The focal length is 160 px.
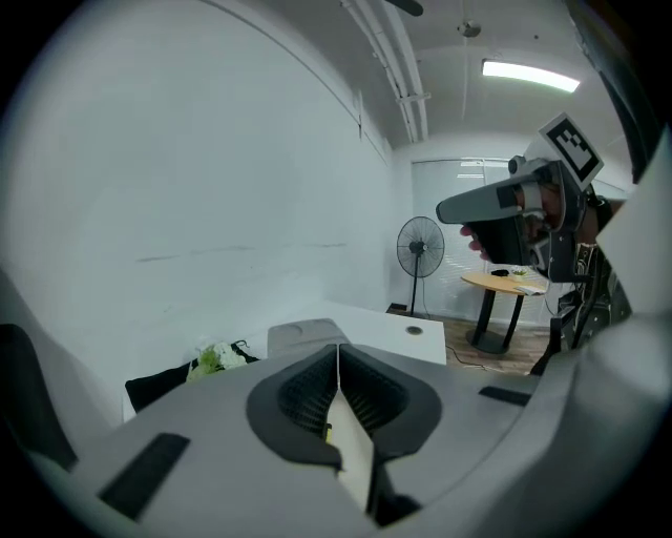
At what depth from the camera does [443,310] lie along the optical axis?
6.559ft

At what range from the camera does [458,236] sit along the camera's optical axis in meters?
1.774

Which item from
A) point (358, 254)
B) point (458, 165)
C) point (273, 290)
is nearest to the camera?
point (273, 290)

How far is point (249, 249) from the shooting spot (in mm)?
494

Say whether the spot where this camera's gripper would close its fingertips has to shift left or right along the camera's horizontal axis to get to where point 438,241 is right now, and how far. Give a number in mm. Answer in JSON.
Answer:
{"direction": "right", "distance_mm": 1225}

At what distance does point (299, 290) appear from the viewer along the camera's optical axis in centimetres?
72.3

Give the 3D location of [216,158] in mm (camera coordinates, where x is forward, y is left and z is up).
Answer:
(348, 351, 330)

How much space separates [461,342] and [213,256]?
2.348 meters

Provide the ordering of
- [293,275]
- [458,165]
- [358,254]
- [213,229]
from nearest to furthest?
[213,229] → [293,275] → [358,254] → [458,165]

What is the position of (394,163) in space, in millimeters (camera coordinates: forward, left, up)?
(2053, -899, 1595)

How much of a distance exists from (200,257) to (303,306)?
502mm

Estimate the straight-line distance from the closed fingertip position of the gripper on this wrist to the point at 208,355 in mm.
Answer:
388

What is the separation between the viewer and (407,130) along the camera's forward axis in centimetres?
163.0

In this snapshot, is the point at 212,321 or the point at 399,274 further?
the point at 399,274

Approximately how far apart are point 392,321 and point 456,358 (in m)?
1.391

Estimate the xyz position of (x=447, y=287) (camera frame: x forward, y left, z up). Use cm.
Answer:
(193.4, -158.1, -26.1)

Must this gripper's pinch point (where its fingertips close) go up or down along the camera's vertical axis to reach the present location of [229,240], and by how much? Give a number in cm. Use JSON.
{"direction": "up", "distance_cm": 14.1}

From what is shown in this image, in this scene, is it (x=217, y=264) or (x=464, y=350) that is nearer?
(x=217, y=264)

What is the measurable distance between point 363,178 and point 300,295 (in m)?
1.105

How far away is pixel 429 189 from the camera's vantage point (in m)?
1.904

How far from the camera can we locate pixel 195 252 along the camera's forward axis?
34.7 cm

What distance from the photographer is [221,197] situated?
38.8cm

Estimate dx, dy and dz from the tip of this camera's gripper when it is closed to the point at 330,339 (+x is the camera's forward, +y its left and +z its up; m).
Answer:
(0.271, 0.020, -0.128)

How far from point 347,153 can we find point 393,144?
172.2cm

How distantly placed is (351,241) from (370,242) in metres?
0.378

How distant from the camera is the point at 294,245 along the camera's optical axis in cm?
66.9
